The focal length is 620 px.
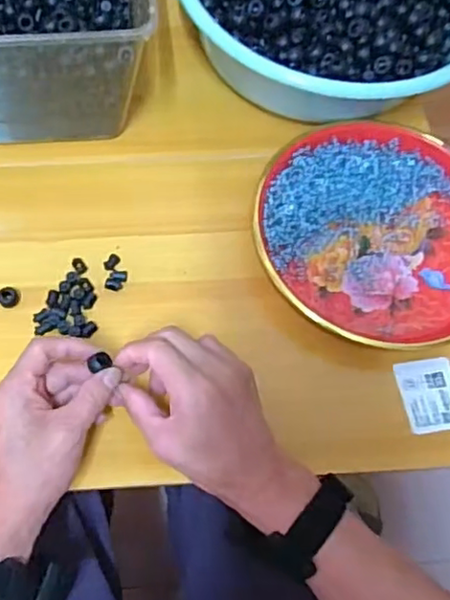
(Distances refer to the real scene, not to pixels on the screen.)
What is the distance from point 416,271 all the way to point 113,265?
0.858 ft

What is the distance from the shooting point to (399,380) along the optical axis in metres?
0.53

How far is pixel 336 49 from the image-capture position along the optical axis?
544mm

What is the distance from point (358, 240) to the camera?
56.6 cm

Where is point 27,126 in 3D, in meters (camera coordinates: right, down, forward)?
(-0.176, -0.154, 0.532)

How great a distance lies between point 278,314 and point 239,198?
10.9 centimetres

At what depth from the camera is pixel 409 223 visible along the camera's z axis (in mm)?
581

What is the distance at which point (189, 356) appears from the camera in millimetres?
410

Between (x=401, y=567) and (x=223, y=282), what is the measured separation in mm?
246

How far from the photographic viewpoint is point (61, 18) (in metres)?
0.53

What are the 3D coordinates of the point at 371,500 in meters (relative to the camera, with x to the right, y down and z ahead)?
(0.204, 0.286, 0.911)

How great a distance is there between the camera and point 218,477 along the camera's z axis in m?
0.41

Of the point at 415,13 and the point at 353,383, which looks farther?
the point at 415,13

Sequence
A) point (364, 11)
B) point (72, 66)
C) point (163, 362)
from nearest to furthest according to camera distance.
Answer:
point (163, 362), point (72, 66), point (364, 11)

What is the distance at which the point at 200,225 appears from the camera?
549 mm

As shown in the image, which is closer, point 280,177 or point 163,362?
point 163,362

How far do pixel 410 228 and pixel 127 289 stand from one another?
0.26 meters

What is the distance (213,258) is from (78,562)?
275 mm

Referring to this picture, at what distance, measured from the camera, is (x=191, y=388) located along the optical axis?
39.5cm

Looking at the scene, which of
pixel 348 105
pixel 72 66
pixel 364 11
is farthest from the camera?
pixel 348 105

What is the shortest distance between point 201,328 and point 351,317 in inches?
4.95

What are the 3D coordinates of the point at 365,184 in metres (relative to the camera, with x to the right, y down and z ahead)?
(0.117, -0.099, 0.561)

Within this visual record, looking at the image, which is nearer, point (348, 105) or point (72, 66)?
point (72, 66)
